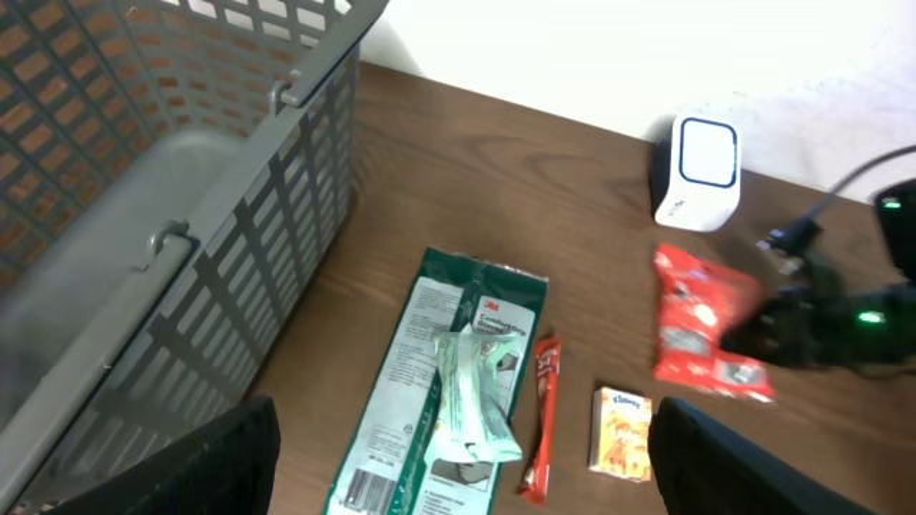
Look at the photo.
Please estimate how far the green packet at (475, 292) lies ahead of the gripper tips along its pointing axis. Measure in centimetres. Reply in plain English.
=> Ignoring sideways offset, the green packet at (475, 292) is ahead of the fingertips along the gripper's axis by 35.8 cm.
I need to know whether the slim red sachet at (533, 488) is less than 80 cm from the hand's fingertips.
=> Yes.
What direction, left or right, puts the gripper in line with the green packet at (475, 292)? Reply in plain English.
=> Measured against the claw, the green packet at (475, 292) lies right.
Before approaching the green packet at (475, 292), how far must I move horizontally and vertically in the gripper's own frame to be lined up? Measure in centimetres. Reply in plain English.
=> In the gripper's own frame, pointing the fingers straight at the green packet at (475, 292) calls for a shift of 1.6 cm to the right and 17.9 cm down.
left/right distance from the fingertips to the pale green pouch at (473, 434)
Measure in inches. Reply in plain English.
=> Taken left-right from the claw, the pale green pouch at (473, 434) is located 0.4 in to the right.
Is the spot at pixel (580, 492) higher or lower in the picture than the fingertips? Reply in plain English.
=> The spot at pixel (580, 492) is lower in the picture.
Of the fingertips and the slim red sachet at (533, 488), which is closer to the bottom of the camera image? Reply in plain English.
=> The slim red sachet at (533, 488) is nearer the bottom of the camera image than the fingertips.
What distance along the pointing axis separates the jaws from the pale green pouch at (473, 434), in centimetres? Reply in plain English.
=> Counting only the direction the gripper points, the pale green pouch at (473, 434) is ahead of the jaw tips by 21.4 cm.
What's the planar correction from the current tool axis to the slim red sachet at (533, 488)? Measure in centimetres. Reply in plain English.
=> The alignment correction needed for the slim red sachet at (533, 488) in gripper coordinates is 6.3 cm to the right and 28.3 cm down.
